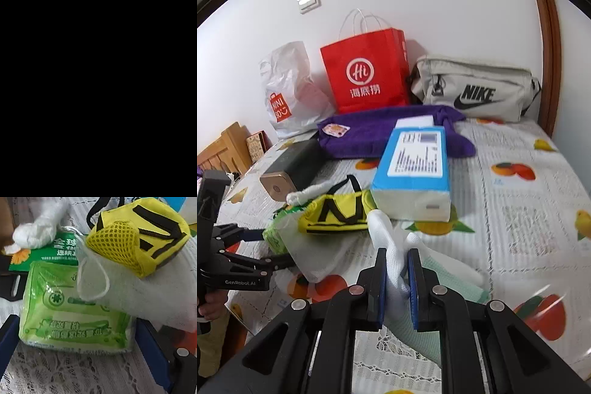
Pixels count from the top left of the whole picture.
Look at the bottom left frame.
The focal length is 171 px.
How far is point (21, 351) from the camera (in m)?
0.109
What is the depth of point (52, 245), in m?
0.138
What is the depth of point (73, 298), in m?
0.101
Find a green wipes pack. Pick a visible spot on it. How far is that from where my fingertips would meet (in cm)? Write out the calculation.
Where the fingertips would meet: pixel (77, 316), depth ~ 13.1 cm
Green wipes pack: pixel (72, 315), depth ~ 9.8 cm
Forward = object depth - fingertip depth = 9.8 - 13.1 = -3.3 cm
Right of the fingertips ~ -0.3 cm
Down from the fingertips ~ -1.0 cm
Distance = sqrt(forward**2 + right**2 + down**2) = sqrt((-3.3)**2 + (-0.3)**2 + (-1.0)**2) = 3.5 cm
